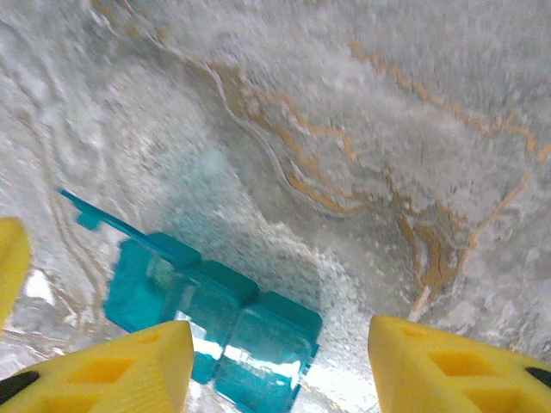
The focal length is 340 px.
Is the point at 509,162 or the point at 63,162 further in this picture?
the point at 63,162

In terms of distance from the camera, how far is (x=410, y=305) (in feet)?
0.40

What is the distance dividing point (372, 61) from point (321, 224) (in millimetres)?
62

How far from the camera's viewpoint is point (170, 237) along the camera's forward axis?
0.15m

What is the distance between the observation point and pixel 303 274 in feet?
0.44

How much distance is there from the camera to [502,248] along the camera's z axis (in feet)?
0.36

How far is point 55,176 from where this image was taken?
0.564 feet

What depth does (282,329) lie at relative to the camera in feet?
0.38

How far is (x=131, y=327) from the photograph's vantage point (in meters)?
0.14

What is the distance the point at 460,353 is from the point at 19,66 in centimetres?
22.6

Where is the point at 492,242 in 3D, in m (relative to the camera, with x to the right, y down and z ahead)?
(0.073, 0.012, 0.112)

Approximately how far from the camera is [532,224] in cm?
10.8

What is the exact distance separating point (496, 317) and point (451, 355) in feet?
0.19

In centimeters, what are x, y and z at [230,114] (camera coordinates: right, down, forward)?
(-1.9, -3.8, 13.8)

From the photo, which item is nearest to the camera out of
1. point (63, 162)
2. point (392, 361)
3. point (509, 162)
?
point (392, 361)

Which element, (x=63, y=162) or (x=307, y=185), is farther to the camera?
(x=63, y=162)

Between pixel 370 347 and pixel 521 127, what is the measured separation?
0.08 meters

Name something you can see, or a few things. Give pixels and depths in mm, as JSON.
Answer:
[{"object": "organiser", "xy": [215, 302], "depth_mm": 121}]
